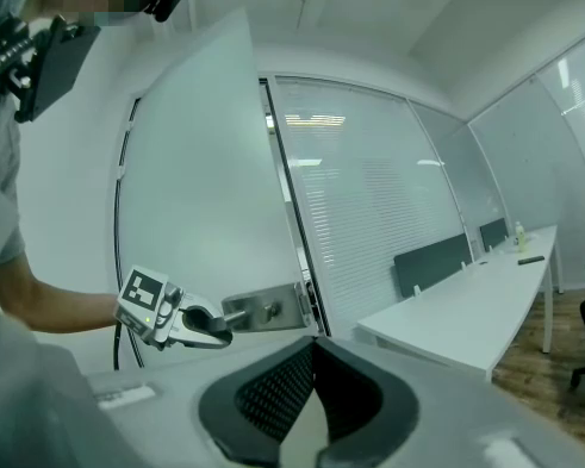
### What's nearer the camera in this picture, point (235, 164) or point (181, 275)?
point (181, 275)

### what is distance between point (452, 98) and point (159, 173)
325.5 cm

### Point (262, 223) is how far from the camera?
81.7 cm

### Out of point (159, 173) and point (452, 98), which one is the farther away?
point (452, 98)

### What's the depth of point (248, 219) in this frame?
81.0 cm

